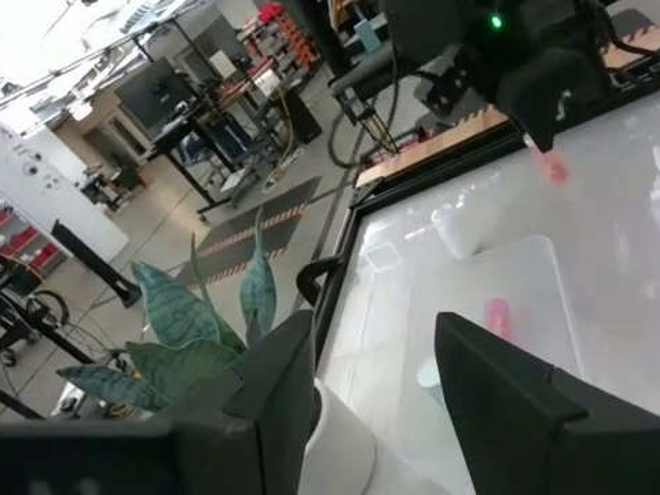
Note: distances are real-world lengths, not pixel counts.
The spot at pixel 305,164 to the spot at pixel 116,304, how far? Tell me briefly.
Estimated: 2.06 m.

From the camera, how far is the spot at pixel 0,33? Tell me briefly.
Maybe 4.18 m.

From the camera's point of view, is the spot at pixel 312,135 more than 9 m away?
no

For this image, determine the depth of the spot at pixel 305,164. Tell me briefly.
Somewhere near 4.00 m.

